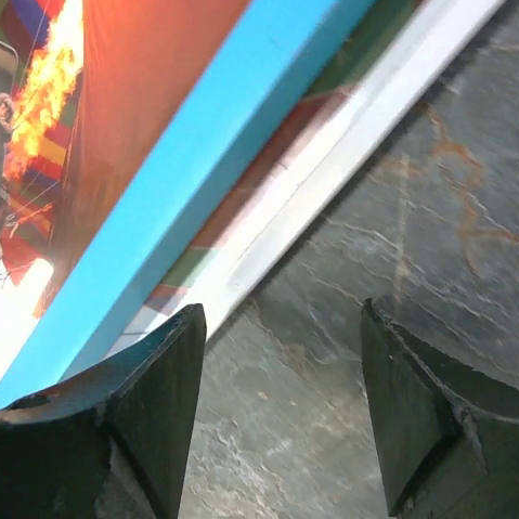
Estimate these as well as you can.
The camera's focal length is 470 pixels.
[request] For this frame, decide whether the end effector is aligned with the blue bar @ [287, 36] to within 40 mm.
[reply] no
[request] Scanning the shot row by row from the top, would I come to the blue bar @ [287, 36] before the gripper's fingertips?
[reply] yes
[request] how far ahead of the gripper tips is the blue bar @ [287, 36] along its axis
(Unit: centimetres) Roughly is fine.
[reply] 4 cm
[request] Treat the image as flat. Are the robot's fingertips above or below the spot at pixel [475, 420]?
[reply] above
